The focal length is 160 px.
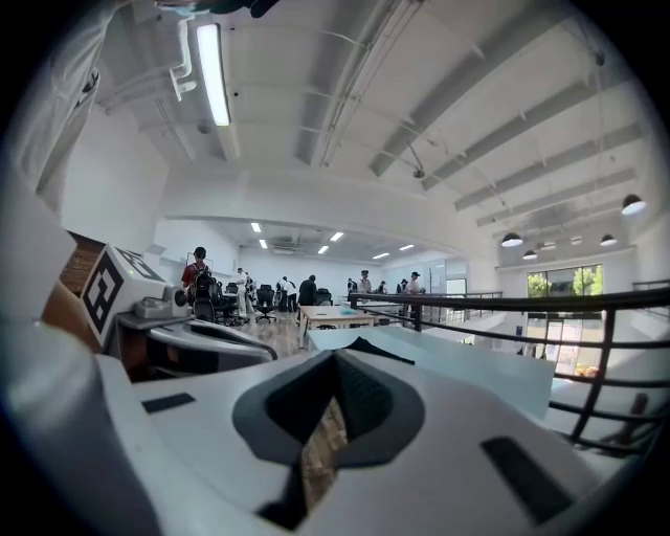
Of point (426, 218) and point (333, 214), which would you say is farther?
point (426, 218)

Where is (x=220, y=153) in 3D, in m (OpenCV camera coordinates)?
(-2.206, -2.234, 2.189)

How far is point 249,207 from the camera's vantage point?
7.622ft

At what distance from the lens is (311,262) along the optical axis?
19.052ft

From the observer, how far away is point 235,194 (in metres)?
2.27

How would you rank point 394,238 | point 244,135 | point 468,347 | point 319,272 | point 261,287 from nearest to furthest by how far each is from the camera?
1. point 468,347
2. point 244,135
3. point 394,238
4. point 261,287
5. point 319,272

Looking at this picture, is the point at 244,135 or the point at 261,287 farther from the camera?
the point at 261,287

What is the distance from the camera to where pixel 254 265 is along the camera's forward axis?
541.6 centimetres

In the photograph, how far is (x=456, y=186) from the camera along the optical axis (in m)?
3.26

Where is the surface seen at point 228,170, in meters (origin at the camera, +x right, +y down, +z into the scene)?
(-1.966, -1.839, 2.270)

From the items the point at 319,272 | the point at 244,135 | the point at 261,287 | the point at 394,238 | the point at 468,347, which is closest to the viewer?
the point at 468,347

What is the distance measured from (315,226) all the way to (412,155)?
7.991 ft

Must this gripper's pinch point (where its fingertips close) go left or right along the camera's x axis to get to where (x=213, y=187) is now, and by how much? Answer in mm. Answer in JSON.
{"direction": "left", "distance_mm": 2137}

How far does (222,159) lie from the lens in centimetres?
224.4

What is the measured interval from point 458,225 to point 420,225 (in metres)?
1.95

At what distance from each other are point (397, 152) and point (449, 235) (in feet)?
9.54

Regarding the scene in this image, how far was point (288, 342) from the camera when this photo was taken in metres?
2.96

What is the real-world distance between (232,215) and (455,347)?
310.7 cm

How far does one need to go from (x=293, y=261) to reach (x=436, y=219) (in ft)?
15.93

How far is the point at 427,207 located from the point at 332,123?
3.24 meters

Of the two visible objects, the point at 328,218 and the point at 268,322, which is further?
the point at 268,322

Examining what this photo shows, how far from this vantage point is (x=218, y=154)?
2.20 meters

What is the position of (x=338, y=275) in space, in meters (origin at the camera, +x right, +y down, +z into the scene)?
(0.079, 0.190, 5.874)

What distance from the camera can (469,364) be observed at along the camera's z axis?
0.51m

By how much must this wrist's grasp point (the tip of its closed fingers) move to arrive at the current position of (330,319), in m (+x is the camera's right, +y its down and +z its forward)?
(-0.063, 0.495, 1.613)

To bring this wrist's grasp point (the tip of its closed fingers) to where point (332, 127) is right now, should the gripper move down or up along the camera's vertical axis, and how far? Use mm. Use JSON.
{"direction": "up", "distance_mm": 2179}

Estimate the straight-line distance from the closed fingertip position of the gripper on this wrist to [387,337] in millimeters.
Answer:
1064
